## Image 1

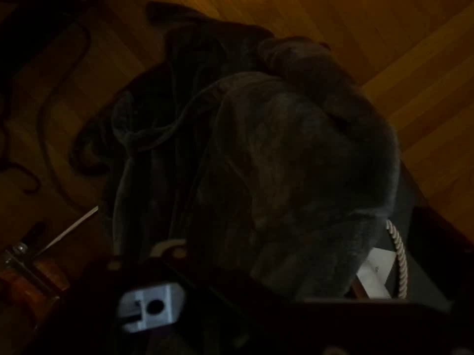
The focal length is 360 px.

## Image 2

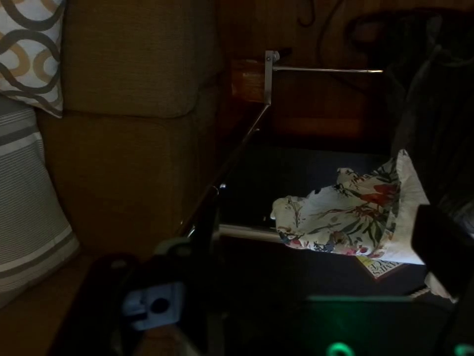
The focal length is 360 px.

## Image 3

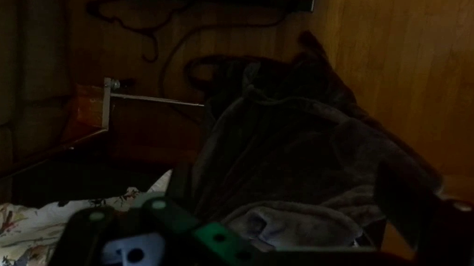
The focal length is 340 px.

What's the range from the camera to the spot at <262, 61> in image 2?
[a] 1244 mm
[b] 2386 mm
[a] 1244 mm
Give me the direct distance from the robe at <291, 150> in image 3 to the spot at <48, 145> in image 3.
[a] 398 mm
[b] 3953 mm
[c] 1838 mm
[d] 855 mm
[d] 855 mm
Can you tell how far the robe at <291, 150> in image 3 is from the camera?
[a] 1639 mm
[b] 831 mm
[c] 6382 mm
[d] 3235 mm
[b] 831 mm
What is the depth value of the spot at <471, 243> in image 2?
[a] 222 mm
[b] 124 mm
[b] 124 mm
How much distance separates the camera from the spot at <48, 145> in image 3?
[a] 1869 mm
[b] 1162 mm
[b] 1162 mm
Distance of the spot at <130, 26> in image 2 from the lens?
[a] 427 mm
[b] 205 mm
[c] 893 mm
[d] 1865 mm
[c] 893 mm
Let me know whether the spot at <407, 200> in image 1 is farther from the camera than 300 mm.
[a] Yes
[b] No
[a] Yes
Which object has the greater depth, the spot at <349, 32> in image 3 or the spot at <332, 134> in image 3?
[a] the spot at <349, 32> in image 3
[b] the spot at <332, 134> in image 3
[a] the spot at <349, 32> in image 3
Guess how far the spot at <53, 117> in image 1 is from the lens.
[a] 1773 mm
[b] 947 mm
[b] 947 mm
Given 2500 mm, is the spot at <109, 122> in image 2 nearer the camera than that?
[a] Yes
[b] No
[a] Yes
